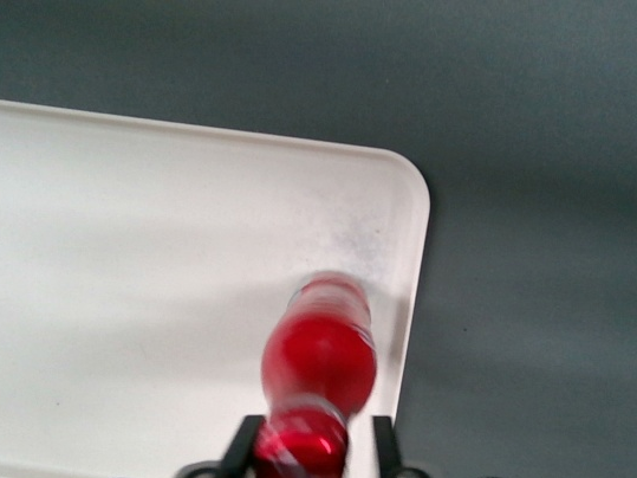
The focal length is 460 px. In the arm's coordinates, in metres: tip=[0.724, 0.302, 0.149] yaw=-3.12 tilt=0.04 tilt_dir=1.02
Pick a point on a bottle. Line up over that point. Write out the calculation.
Bottle: pixel (319, 355)
Spot straight below the gripper: (311, 441)
Error right in the picture ~ 0.002 m
Error up in the picture ~ 0.022 m
Picture right, in the arm's axes = (cos(yaw), sin(yaw)) = (cos(-3.12), sin(-3.12)) = (-1.000, -0.022)
Picture up, in the arm's axes = (-sin(yaw), cos(yaw)) = (0.022, -1.000)
Move = error right * picture right + error up * picture up = 0.002 * (-1.000, -0.022) + 0.022 * (0.022, -1.000) = (-0.002, -0.022) m
Target = tip + move = (0.724, 0.302) + (-0.002, -0.022) = (0.722, 0.280) m
Length of the move = sqrt((-0.002)**2 + (-0.022)**2) = 0.022 m
Lined up already (within 0.02 m)? 0.022 >= 0.02, so no
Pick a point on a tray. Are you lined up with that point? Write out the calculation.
Tray: pixel (136, 253)
Spot straight below the gripper: (311, 441)
Error right in the picture ~ -0.132 m
Error up in the picture ~ 0.051 m
Picture right, in the arm's axes = (cos(yaw), sin(yaw)) = (cos(-3.12), sin(-3.12)) = (-1.000, -0.022)
Picture up, in the arm's axes = (-sin(yaw), cos(yaw)) = (0.022, -1.000)
Move = error right * picture right + error up * picture up = -0.132 * (-1.000, -0.022) + 0.051 * (0.022, -1.000) = (0.133, -0.048) m
Target = tip + move = (0.724, 0.302) + (0.133, -0.048) = (0.857, 0.254) m
Length of the move = sqrt(0.133**2 + (-0.048)**2) = 0.141 m
Lined up (within 0.02 m)? 0.141 >= 0.02, so no
